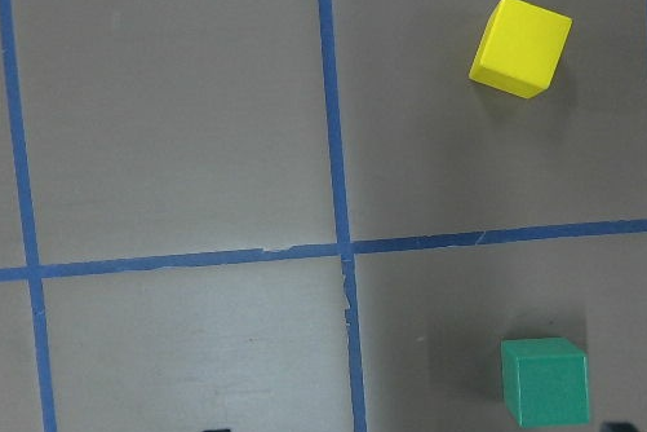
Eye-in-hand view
The real width of the yellow cube at pixel (523, 40) is roughly 5.1cm.
From the yellow cube at pixel (523, 40) to the green cube at pixel (544, 370) it is 22.3cm.
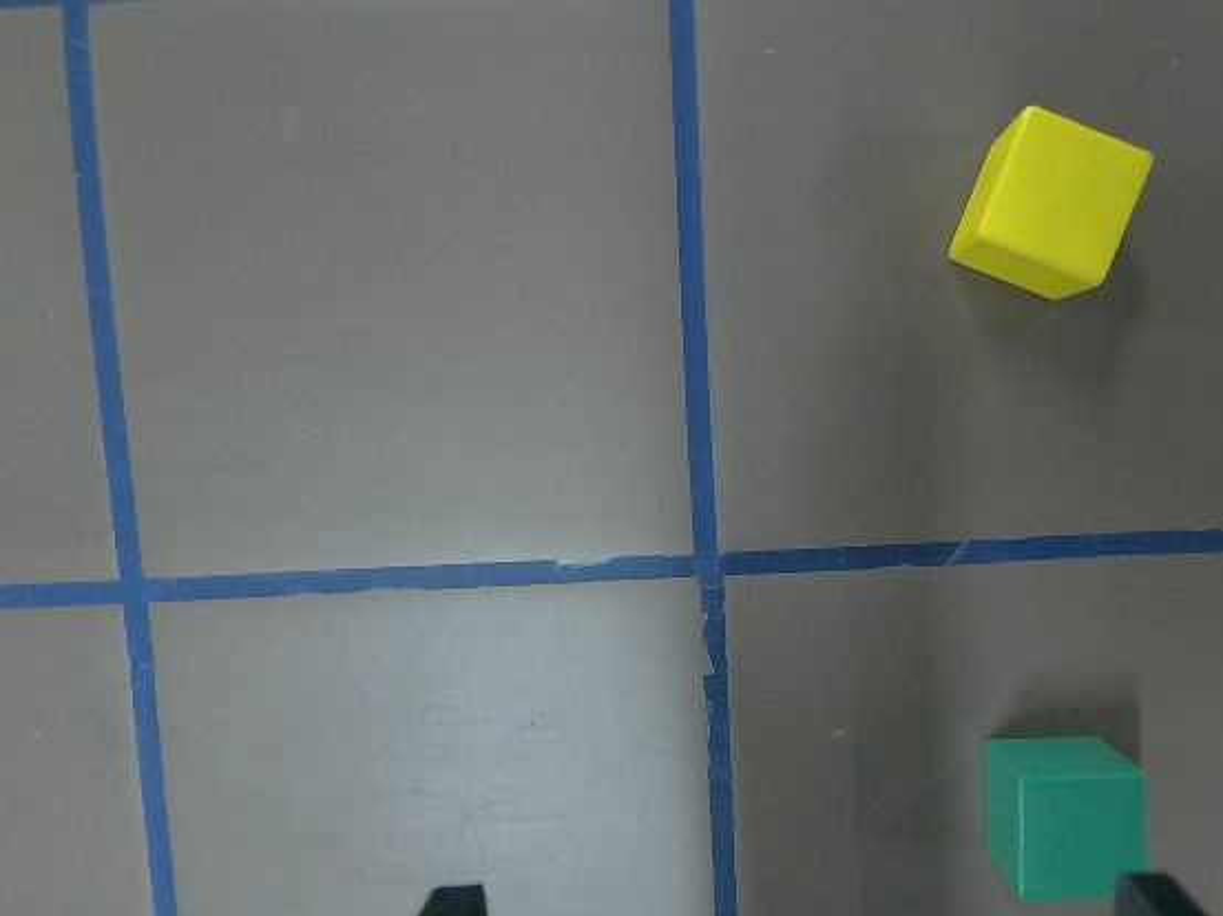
The real width of the green cube at pixel (1064, 795) is roughly 6.2cm.
From the green cube at pixel (1064, 795) to the yellow cube at pixel (1058, 186) it is 22.3cm.
